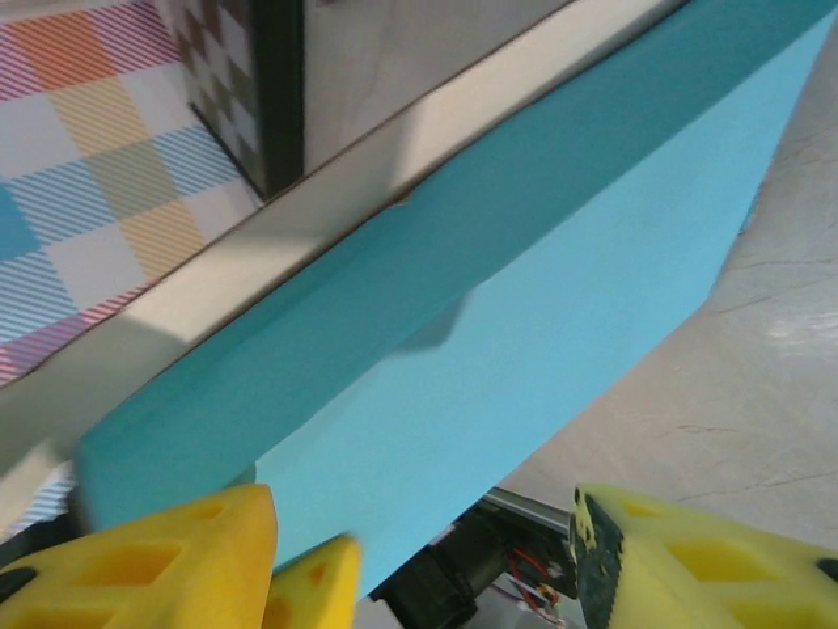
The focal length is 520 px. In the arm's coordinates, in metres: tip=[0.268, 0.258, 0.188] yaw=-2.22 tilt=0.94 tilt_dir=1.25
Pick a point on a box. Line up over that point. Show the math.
Box: pixel (563, 262)
Going straight down, the gripper lands at: (834, 201)
Gap right in the picture: about -0.020 m
Gap up in the picture: about 0.017 m (measured in the arm's xy plane; from this camera angle, the point appears below the landing spot)
Picture right, in the arm's axes = (cos(yaw), sin(yaw)) = (cos(-2.22), sin(-2.22)) = (-0.605, -0.797)
Picture up, in the arm's axes = (-sin(yaw), cos(yaw)) = (0.797, -0.605)
Move = gap right * picture right + gap up * picture up = -0.020 * (-0.605, -0.797) + 0.017 * (0.797, -0.605) = (0.026, 0.006) m
New position = tip + move = (0.268, 0.258) + (0.026, 0.006) = (0.294, 0.264) m
Length of the move = sqrt(0.026^2 + 0.006^2) = 0.027 m
Lined up already (within 0.02 m)? 0.027 >= 0.02, so no
